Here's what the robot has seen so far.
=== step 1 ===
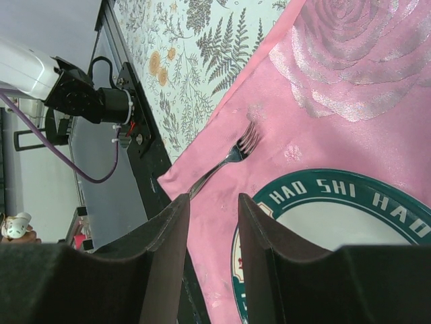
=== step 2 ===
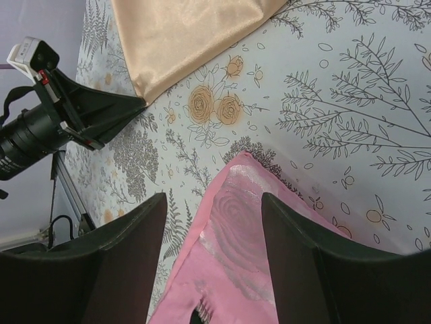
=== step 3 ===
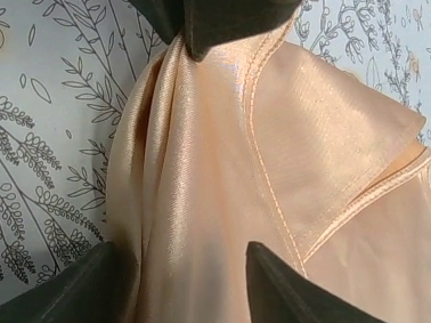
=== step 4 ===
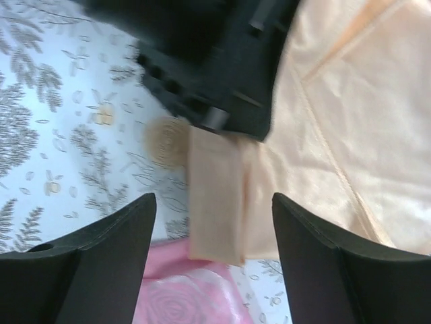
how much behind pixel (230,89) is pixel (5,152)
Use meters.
0.069
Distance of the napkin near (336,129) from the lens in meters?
0.215
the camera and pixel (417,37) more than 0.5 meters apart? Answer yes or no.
no
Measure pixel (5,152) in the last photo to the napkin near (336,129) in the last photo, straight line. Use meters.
0.256
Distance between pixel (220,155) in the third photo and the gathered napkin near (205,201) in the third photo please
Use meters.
0.023
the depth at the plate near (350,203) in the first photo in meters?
0.189
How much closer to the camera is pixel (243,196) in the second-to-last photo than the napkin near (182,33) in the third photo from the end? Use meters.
0.103
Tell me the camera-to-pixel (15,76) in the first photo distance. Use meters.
0.361
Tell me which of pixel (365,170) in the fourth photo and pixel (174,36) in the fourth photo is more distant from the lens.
pixel (365,170) in the fourth photo
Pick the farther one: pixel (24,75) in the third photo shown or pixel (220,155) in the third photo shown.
pixel (220,155) in the third photo shown
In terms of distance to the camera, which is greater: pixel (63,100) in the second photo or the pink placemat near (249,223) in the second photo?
pixel (63,100) in the second photo
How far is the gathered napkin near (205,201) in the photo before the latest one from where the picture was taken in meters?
0.155
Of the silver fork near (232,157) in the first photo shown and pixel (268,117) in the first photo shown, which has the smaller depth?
pixel (268,117) in the first photo shown
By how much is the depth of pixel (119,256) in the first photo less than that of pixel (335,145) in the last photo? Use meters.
0.153
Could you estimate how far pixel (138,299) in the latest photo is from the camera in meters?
0.198
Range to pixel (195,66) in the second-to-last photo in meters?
0.153
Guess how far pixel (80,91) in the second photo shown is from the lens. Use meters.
0.327
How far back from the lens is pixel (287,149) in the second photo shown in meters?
0.209
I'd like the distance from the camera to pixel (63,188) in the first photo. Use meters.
2.223
